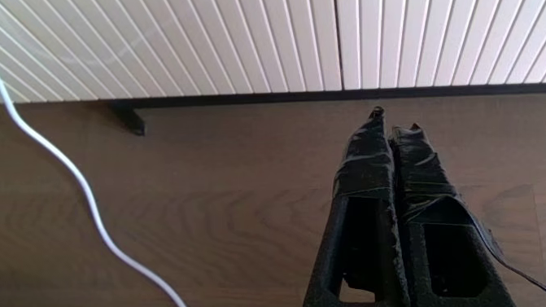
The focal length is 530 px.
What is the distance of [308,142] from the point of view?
79.6 cm

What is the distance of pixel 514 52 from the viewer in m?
0.558

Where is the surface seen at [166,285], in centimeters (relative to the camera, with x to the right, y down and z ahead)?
(-14.7, 18.6, 76.1)

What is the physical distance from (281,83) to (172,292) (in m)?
0.335

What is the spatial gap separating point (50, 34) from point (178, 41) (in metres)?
0.129

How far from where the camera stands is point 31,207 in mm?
851

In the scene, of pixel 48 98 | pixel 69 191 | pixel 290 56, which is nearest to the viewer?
pixel 290 56

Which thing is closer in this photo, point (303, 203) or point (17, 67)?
point (17, 67)

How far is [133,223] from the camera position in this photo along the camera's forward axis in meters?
0.806

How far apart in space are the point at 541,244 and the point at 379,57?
1.135ft

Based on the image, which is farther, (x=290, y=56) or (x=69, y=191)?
(x=69, y=191)

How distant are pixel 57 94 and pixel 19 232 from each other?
258 mm

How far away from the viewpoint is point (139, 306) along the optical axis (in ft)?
2.493

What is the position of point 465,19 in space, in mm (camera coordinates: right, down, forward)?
(193, -134, 512)

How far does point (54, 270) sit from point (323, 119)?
1.485 feet

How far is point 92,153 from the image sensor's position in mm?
863

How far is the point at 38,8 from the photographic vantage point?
53.5 cm

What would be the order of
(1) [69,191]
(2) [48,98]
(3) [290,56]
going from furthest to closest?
1. (1) [69,191]
2. (2) [48,98]
3. (3) [290,56]

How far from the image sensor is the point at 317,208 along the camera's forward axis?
0.756 m

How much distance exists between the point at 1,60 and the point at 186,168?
0.942 ft

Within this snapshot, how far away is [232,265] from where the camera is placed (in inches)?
29.61

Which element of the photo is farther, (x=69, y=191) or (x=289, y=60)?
(x=69, y=191)

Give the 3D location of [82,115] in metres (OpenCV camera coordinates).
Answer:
(-0.302, -0.061, 0.891)
